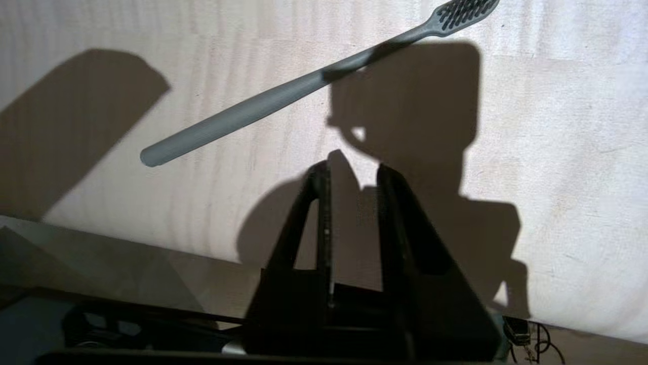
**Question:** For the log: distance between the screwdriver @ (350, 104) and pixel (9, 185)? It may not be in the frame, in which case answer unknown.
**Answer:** unknown

**Question:** Find the toothbrush and give the pixel. It may not be in the frame, in which case answer unknown.
**Answer:** (304, 86)

